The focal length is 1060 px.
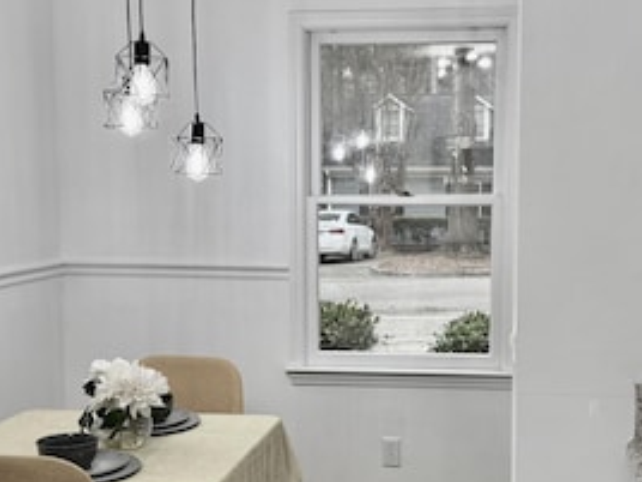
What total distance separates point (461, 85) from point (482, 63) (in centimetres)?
12

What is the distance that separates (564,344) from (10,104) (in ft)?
8.72

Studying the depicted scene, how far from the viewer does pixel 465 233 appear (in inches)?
164

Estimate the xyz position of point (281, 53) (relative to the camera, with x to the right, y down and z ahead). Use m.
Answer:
(-0.15, -0.73, 4.20)

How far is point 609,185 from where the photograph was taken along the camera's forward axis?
6.98 feet

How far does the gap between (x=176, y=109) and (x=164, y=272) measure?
659 mm

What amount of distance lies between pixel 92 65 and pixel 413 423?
193 cm

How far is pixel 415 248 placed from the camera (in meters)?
4.24

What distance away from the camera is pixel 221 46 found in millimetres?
4253

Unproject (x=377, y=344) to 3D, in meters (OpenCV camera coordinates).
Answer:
(0.23, 0.42, 4.28)

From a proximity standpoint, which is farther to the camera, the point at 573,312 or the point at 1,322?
the point at 1,322

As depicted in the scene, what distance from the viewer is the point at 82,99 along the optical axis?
439 centimetres

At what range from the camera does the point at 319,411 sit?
13.9 ft

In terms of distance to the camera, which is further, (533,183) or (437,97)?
(437,97)

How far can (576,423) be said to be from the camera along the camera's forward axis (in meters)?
2.17

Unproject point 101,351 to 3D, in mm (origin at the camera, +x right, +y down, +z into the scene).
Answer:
(-906, 461, 4466)

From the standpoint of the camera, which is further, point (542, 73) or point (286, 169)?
point (286, 169)

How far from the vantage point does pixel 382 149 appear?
424 centimetres

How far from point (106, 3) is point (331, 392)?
1796mm

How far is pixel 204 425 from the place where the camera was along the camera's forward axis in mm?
3212

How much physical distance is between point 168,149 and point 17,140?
0.57 m
